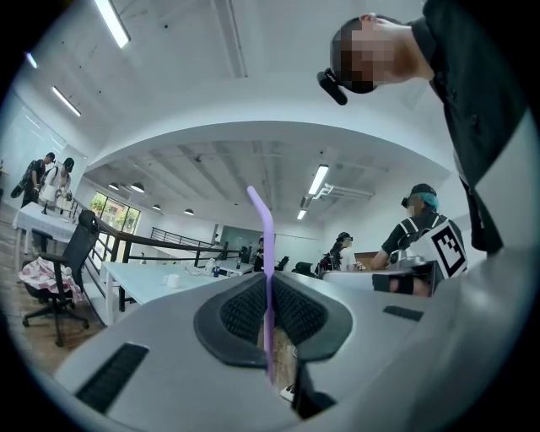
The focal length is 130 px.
1. how far apart the small white cup at column 173, row 280 and the spot at column 155, row 249
In metres, please. No need to be exact. Number only.
8.8
2. Please compare the spot at column 293, row 241 and the small white cup at column 173, row 280 and say which is nearer to the camera.
small white cup at column 173, row 280
3. please estimate depth for the spot at column 386, row 194
In metres, please. No need to be exact. Number only.
2.2
4. How far back from the spot at column 317, row 98 is the spot at column 179, row 114 along the optical axis? In metres, please. No need to be exact. Number only.
0.3
5. Depth order question: does the spot at column 264, row 116 come after the spot at column 342, row 223 going away from the camera?
no
6. What's the depth to the spot at column 155, row 249? In metres, please. No need to be exact. Number only.
6.4
